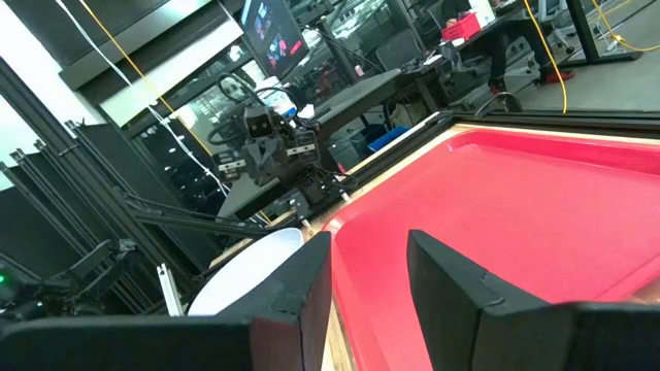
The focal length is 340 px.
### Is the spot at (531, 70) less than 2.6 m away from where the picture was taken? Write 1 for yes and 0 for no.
0

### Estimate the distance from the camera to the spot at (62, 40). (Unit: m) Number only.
3.01

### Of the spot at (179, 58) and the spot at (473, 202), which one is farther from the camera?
spot at (179, 58)

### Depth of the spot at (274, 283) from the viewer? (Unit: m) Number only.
0.07

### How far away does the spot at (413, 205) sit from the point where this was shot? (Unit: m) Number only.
0.55

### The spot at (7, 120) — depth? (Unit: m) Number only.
2.39

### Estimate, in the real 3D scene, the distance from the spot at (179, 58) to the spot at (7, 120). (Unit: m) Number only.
1.75

